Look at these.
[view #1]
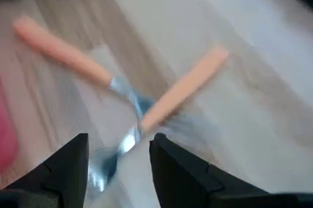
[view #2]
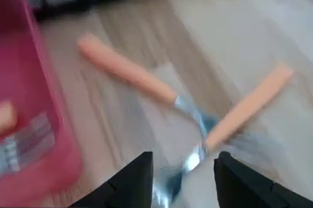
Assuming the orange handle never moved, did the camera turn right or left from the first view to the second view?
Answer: Left.
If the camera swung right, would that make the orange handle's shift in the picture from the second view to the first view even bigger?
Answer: Yes.
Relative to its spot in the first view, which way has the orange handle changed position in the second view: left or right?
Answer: Right.
